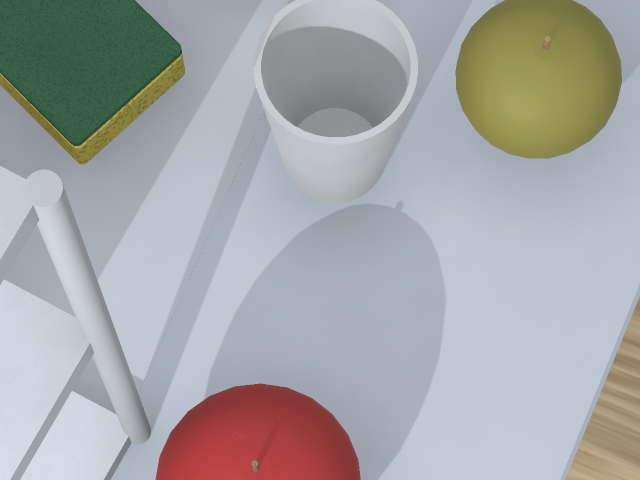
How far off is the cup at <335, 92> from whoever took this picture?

38.7 inches.

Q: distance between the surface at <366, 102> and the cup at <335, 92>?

0.6 inches.

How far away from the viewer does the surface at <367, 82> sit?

37.9 inches.

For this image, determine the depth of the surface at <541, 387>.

38.0 inches.

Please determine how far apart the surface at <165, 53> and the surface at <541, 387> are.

8.5 inches.

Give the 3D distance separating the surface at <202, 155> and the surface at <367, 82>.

3.3 inches.

